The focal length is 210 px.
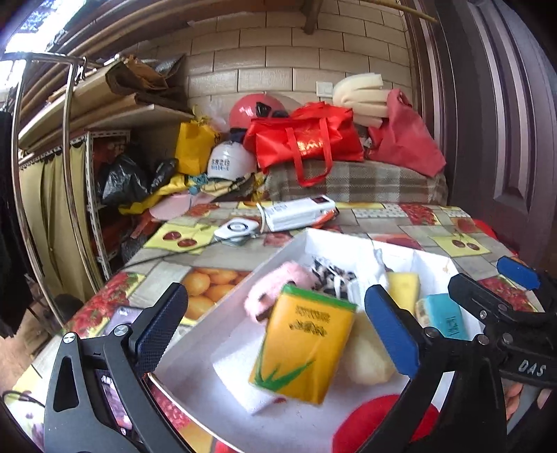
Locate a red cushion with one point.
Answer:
(377, 420)

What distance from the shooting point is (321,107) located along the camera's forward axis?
0.697 metres

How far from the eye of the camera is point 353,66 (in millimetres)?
824

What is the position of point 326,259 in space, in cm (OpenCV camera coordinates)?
(7.9, 5.0, 33.1)

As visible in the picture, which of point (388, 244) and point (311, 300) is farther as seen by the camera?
point (388, 244)

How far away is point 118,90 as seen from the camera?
1.403 feet

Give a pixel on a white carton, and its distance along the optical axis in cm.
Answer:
(296, 213), 44.0 cm

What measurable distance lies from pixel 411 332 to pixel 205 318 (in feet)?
0.506

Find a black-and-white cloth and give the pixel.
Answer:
[332,275]

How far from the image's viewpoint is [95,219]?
67.9 centimetres

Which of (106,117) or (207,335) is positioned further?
(106,117)

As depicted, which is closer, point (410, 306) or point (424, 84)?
point (410, 306)

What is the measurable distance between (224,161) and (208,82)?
51.8 centimetres

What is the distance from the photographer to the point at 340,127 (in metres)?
0.649

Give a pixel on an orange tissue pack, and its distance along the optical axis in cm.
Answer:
[303,345], 11.4 cm

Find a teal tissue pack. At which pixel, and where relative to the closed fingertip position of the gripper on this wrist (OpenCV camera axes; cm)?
(444, 315), offset (15.8, 4.7, 1.2)

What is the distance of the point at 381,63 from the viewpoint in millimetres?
797

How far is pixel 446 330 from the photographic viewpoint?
0.131 m

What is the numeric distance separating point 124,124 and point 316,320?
102.2cm

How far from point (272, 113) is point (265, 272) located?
70.8cm

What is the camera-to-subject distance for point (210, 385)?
0.442 feet

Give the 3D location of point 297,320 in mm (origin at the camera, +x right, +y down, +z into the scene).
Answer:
(13, 57, 123)

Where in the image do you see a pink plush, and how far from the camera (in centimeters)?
[275,282], 18.5 centimeters
